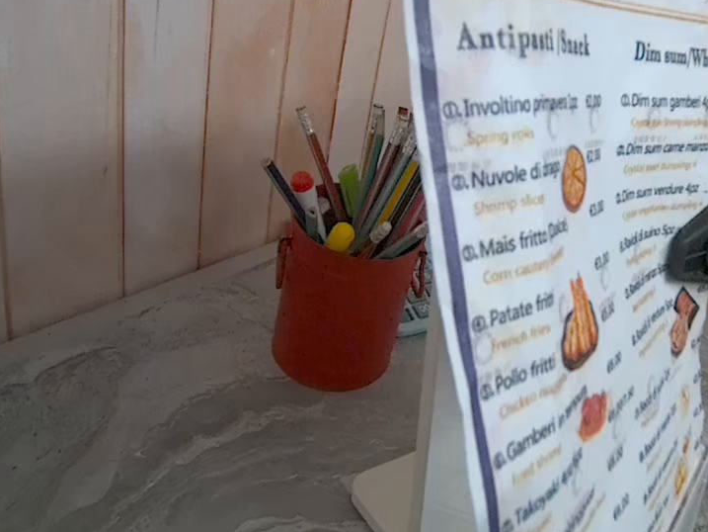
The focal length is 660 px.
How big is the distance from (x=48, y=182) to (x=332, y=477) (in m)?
0.264

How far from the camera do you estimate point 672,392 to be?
19.8 cm

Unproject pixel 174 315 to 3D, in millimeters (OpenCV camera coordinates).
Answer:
(-123, 32, 574)

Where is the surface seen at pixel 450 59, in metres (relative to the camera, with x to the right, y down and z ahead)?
(0.017, -0.034, 0.116)

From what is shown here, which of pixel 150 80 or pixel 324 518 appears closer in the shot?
pixel 324 518

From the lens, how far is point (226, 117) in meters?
0.592

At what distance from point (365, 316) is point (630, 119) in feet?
1.165

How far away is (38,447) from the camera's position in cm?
47.5

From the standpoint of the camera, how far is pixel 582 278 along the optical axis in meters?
0.153

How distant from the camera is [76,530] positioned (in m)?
0.436

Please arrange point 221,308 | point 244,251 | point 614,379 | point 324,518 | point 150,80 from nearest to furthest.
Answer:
point 614,379 < point 324,518 < point 150,80 < point 221,308 < point 244,251

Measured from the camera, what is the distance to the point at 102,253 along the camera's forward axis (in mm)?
581

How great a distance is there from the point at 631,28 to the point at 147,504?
0.394 m

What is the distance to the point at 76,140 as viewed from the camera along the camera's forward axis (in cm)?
52.2

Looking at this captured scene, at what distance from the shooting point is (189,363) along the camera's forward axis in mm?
538

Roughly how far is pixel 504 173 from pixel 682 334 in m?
0.110

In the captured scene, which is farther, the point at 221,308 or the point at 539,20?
the point at 221,308

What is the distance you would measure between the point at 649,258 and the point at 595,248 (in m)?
0.031

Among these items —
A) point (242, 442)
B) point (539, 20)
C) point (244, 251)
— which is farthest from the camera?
point (244, 251)

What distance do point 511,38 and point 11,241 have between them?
1.554ft

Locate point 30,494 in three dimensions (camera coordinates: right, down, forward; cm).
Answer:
(-16.4, 11.4, 45.1)

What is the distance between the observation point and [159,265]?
62.5cm

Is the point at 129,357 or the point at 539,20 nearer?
the point at 539,20
